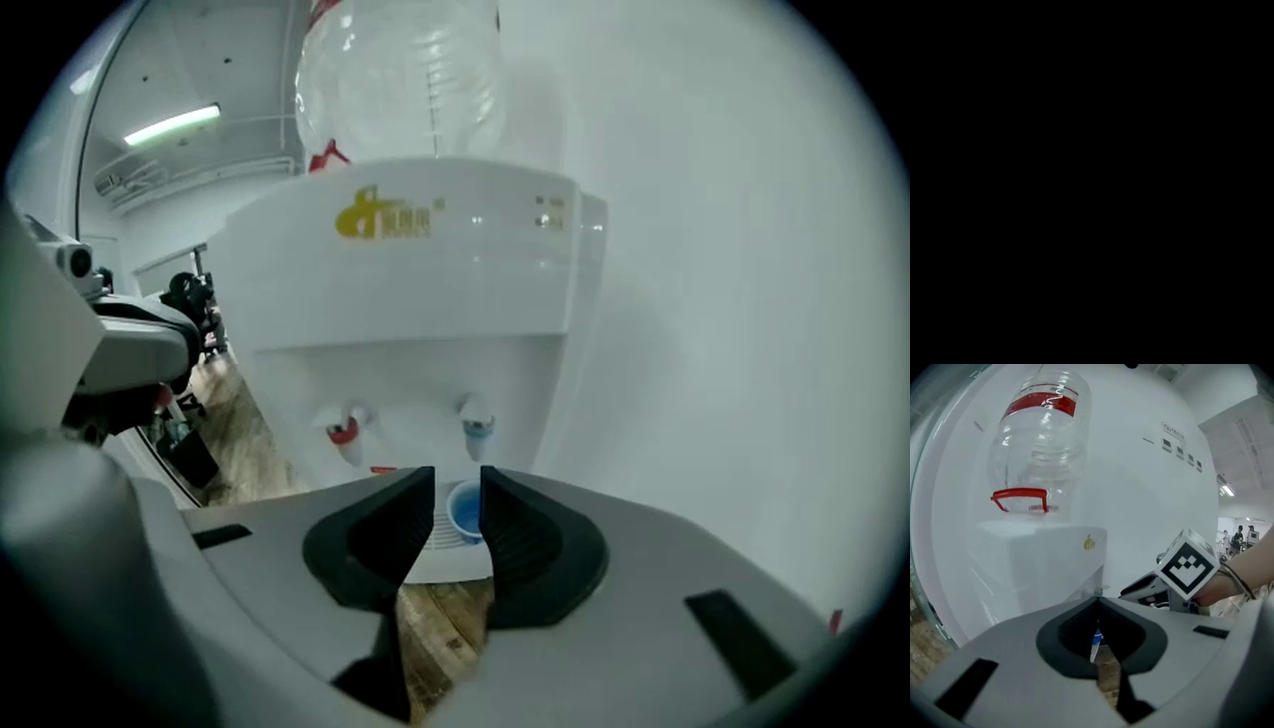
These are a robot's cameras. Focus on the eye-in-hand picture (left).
How far would I have to move to get from the blue tap near (477,419) to the red tap near (345,433) in a straight line? Don't use digits.
=> one hundred twenty-seven millimetres
Please estimate how far the spot at (519,187) lies from the spot at (478,212). Don't use digits.
=> thirty millimetres
Straight-line distance, the spot at (543,234) to the spot at (606,443)? Don't use digits.
=> two hundred ninety-six millimetres
From this vantage point, how far off is the red tap near (345,433)? Don't use digits.
=> one hundred eighty-eight millimetres
how far away is the blue tap near (477,419) from the camera in this shot
Don't use digits.
=> one hundred seventy millimetres
